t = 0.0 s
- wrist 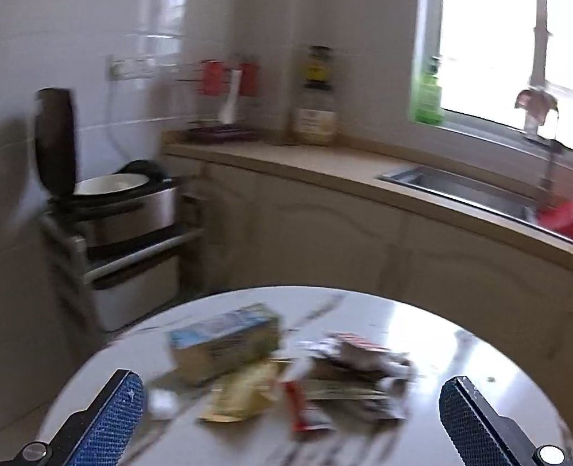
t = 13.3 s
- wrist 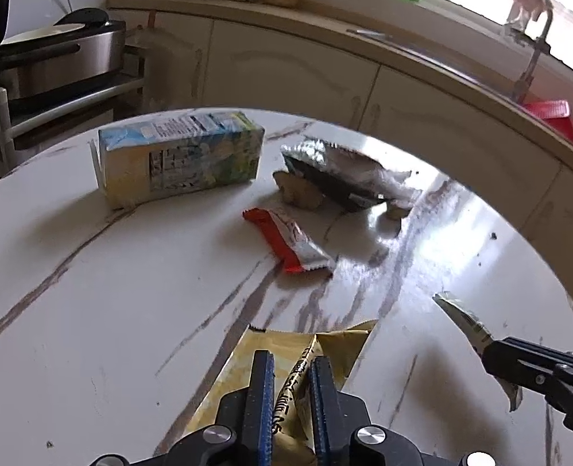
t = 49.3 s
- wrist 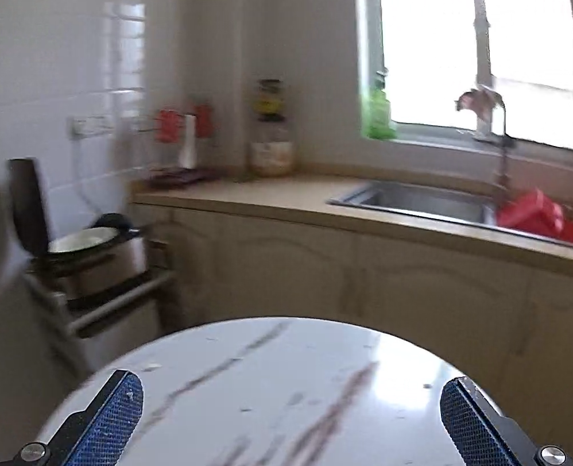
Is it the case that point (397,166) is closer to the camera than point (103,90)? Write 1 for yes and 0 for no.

0

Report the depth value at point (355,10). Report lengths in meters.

From the lens, point (355,10) is about 1.32 m away.

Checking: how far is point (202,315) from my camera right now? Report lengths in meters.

The depth of point (202,315) is 1.33 m.

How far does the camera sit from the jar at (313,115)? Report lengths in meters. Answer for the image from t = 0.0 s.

Looking through the camera, the jar at (313,115) is about 1.43 m away.

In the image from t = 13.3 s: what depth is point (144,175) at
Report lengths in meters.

The range from the camera to point (144,175) is 0.28 m.

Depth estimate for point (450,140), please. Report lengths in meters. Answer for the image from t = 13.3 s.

Looking through the camera, point (450,140) is about 0.73 m away.

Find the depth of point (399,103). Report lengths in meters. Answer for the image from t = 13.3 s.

The camera is separated from point (399,103) by 0.74 m.

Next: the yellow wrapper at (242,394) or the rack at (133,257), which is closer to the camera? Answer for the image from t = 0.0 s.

When the yellow wrapper at (242,394) and the rack at (133,257) are compared by distance to the camera, the closer is the yellow wrapper.

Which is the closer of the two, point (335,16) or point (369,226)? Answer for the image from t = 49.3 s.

In the comparison between point (335,16) and point (369,226), the closer to the camera is point (369,226).

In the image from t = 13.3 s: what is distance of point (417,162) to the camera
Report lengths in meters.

Point (417,162) appears at a camera distance of 0.48 m.

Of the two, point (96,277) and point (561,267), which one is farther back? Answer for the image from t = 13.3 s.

Seen from the camera, of point (96,277) and point (561,267) the further one is point (561,267).

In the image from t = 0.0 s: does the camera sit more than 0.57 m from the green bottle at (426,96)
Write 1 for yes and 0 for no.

1

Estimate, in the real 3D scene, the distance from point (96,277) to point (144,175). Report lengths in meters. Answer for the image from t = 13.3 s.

The distance separating point (96,277) and point (144,175) is roughly 0.10 m.

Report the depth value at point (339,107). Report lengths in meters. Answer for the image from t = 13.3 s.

In camera coordinates, point (339,107) has a depth of 0.81 m.

